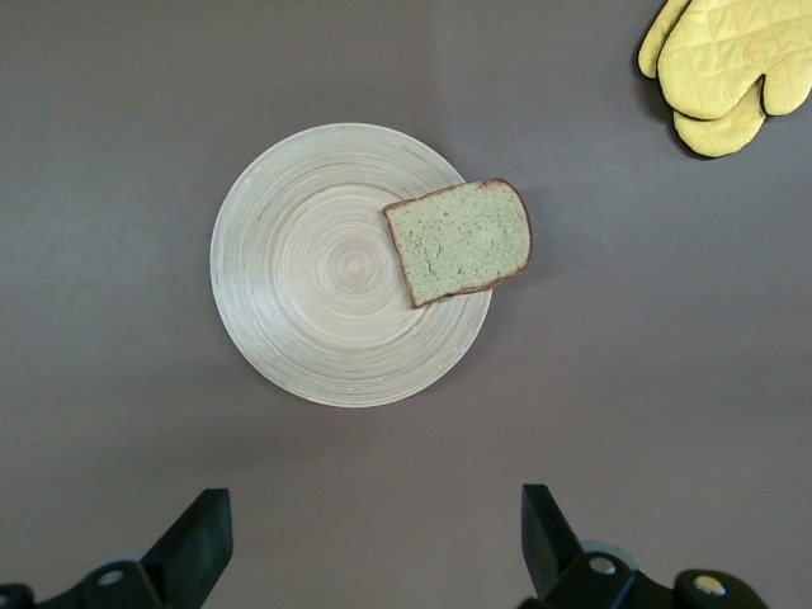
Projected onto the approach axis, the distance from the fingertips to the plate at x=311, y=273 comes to 39.8 cm.
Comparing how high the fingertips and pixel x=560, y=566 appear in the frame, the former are higher.
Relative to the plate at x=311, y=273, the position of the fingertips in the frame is lower.
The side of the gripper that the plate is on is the left.
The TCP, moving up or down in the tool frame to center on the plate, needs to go 6.9 cm up.
